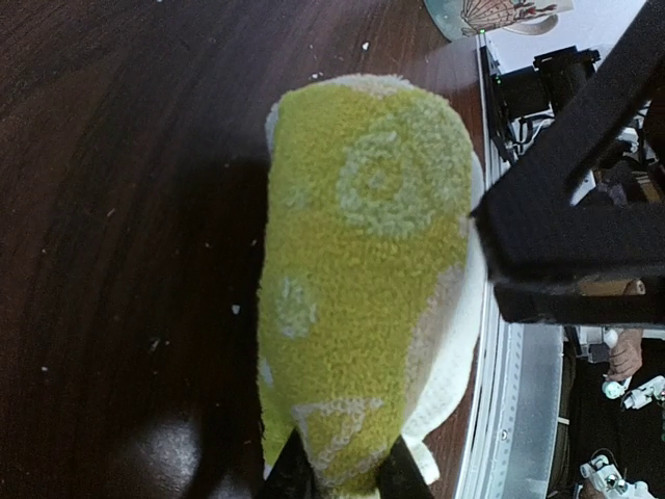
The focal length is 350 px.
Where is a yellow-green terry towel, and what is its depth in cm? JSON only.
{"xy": [370, 187], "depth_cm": 7.0}
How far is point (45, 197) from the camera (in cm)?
6.2
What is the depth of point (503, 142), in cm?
36.6
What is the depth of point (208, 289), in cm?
9.5
